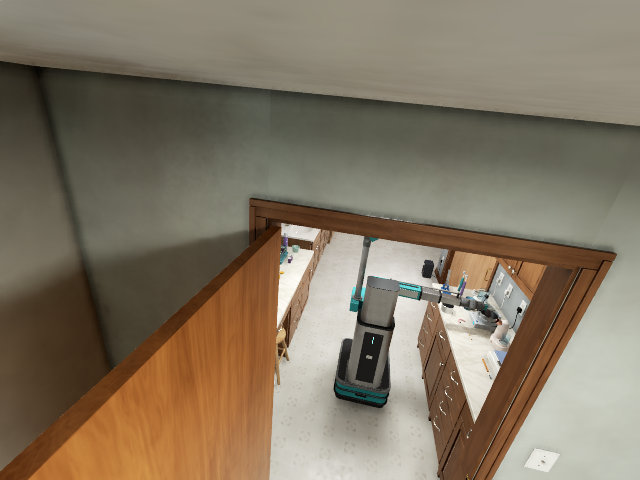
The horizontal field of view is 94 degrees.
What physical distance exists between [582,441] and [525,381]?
0.376m

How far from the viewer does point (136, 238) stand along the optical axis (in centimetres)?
115.1

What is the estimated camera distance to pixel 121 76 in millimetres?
922

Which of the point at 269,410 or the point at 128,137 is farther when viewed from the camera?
the point at 269,410

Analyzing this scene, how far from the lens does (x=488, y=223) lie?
2.909 feet

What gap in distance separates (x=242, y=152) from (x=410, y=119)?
20.26 inches

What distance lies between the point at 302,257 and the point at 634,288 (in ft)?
9.325

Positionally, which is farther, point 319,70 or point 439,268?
point 439,268

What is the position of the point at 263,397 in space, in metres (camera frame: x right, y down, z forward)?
(-0.219, 0.610, 1.149)

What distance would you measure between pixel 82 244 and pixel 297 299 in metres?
2.149

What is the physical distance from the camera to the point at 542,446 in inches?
46.12

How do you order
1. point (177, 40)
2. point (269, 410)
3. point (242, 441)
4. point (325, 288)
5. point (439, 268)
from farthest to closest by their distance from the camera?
point (439, 268) > point (325, 288) > point (269, 410) > point (242, 441) > point (177, 40)

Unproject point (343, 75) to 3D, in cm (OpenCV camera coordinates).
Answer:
(2.8, -19.7, 35.6)

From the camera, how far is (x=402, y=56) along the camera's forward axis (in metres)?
0.211

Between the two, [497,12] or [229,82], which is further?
[229,82]

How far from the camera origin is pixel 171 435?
0.549m

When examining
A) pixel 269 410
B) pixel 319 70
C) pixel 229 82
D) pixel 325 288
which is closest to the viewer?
pixel 319 70

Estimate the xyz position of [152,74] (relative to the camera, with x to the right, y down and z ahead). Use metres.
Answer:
(-0.421, -0.416, 0.746)

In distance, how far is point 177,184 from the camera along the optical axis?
1.029m

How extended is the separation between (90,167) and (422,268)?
4.812 meters

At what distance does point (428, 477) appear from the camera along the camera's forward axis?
219.3 centimetres

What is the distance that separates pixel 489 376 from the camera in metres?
2.009

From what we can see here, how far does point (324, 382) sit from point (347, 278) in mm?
2036
